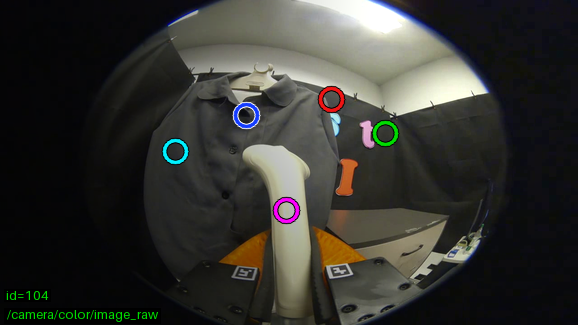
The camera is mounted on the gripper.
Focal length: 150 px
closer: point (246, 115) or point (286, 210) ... Point (286, 210)
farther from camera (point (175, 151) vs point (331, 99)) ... Point (331, 99)
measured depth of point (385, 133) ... 121.5 cm
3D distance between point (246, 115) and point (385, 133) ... 139.4 cm
